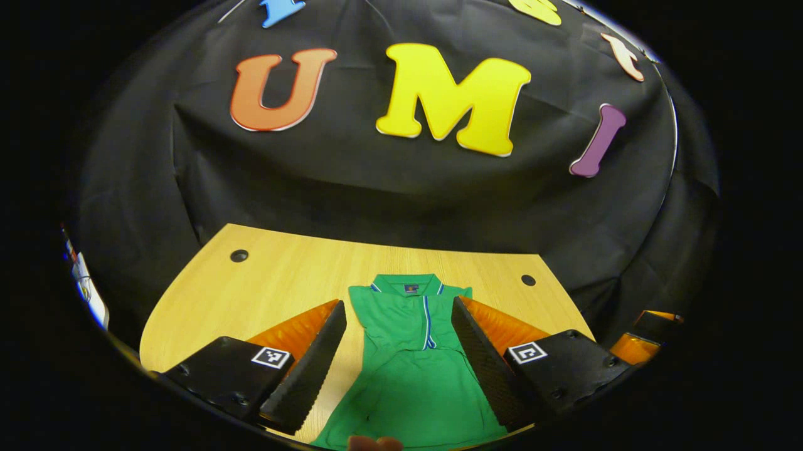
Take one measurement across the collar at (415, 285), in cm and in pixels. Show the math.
Actual size ≈ 16.2 cm
Edge pixels: (371, 285), (443, 285)
Size in pixels = 443 - 371 = 72 px
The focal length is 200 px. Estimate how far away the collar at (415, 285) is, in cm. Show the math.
Depth = focal length × actual size / size in pixels = 200 × 16.2 / 72 = 45.0 cm
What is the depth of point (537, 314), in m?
0.355
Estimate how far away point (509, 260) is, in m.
0.526
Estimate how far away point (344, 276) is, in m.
0.431
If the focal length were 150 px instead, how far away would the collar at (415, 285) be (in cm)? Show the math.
Depth = focal length × actual size / size in pixels = 150 × 16.2 / 72 = 33.8 cm
